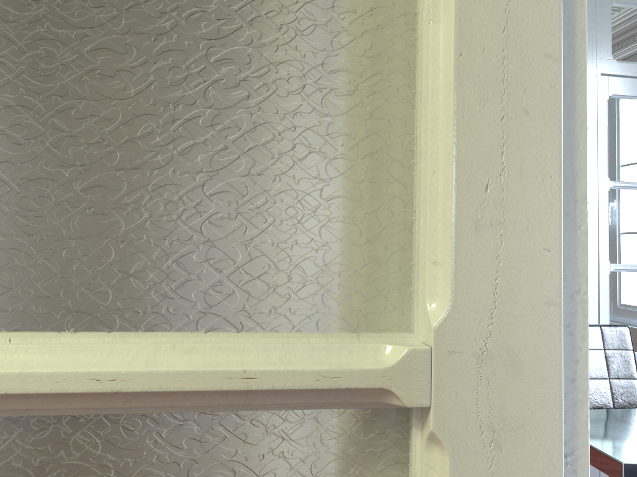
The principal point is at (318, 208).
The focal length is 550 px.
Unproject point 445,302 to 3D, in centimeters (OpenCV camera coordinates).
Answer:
(7, 5, 30)

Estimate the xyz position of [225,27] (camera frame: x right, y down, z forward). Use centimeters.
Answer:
(-5, -10, 30)

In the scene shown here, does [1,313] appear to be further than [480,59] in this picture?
No

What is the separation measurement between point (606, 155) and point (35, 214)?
307 cm

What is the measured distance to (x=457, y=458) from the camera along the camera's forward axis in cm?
29

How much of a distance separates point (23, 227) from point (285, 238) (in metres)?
0.13

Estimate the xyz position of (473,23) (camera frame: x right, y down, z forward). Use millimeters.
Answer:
(88, -104, 311)

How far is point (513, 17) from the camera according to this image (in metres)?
0.31

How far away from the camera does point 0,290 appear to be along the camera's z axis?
27cm

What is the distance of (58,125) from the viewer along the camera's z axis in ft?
0.93

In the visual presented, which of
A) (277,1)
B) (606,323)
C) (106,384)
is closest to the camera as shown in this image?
(106,384)

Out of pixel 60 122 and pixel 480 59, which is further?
pixel 480 59

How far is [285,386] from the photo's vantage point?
279mm

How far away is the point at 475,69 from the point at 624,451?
5.64 ft

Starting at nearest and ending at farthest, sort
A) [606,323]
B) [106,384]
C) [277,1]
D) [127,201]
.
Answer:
[106,384] < [127,201] < [277,1] < [606,323]

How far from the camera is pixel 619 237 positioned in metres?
2.86

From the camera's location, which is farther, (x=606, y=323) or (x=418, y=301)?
(x=606, y=323)

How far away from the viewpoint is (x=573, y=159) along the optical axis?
1.08 feet

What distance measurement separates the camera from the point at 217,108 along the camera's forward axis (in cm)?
30

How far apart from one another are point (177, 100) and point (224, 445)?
18 cm

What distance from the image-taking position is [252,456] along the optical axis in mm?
290

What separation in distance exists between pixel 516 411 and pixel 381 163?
0.15m

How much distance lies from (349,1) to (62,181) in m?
0.19
